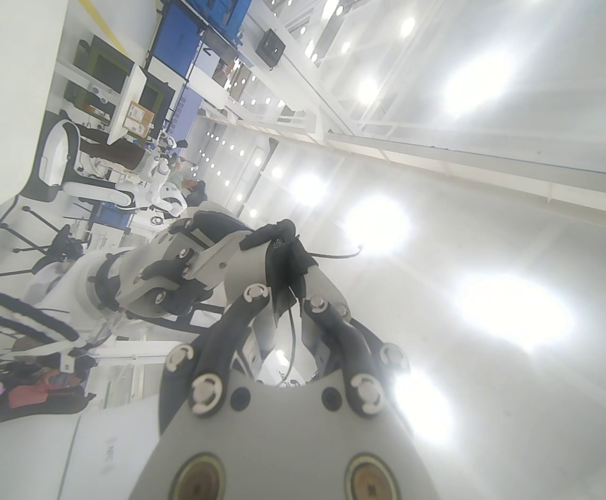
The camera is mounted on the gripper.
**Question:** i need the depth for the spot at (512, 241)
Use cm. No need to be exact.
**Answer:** 282 cm

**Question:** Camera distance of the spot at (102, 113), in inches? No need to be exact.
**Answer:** 95 in

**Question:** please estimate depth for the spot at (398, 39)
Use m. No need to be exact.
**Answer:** 4.30 m

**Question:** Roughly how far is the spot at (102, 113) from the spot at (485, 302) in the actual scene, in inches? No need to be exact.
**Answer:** 209 in

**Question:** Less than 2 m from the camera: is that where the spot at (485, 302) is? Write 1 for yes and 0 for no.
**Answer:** 0

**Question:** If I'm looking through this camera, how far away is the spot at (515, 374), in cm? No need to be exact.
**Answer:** 254 cm

